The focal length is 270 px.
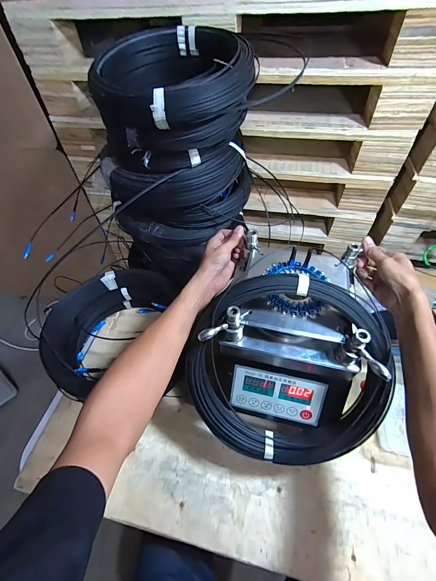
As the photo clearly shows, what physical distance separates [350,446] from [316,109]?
2.740 feet

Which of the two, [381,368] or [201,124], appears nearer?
[381,368]

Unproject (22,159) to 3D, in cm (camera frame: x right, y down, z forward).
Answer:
(-104.4, -69.8, 143.8)

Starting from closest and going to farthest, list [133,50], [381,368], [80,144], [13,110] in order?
[381,368], [133,50], [80,144], [13,110]

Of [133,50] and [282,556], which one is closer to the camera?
[282,556]

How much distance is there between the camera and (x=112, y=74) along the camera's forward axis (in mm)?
556

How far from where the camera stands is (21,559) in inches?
7.11

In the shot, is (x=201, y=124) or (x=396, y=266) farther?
(x=201, y=124)

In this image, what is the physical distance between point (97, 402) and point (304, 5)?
790 millimetres

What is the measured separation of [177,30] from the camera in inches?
22.46

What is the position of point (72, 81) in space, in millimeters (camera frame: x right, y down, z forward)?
(-404, -578, 748)

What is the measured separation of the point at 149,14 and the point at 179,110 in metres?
0.375

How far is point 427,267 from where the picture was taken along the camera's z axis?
83.6 centimetres

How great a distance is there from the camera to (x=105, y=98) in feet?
1.532

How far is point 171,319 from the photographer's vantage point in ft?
1.341

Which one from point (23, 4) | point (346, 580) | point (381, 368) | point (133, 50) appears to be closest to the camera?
point (381, 368)

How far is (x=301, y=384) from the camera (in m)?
0.445

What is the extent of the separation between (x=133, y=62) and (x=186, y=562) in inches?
40.02

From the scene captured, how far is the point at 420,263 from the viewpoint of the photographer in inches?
33.44

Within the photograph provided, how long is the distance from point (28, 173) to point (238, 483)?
70.80 inches

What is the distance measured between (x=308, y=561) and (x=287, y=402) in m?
0.256

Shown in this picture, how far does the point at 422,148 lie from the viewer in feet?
2.367

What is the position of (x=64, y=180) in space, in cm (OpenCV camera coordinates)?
(-92.8, -66.4, 162.6)
